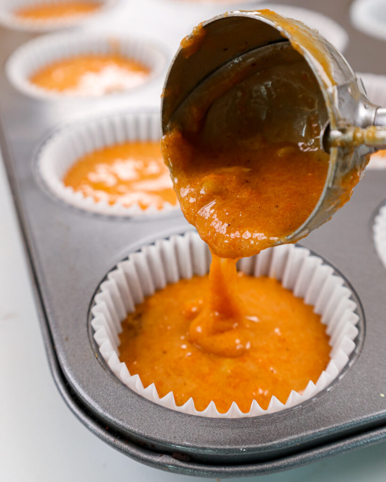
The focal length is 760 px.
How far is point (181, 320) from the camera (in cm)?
19.9
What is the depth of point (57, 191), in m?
0.226
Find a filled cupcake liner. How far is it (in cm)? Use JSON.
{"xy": [197, 261], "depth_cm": 21.1}
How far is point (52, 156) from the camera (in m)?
0.246
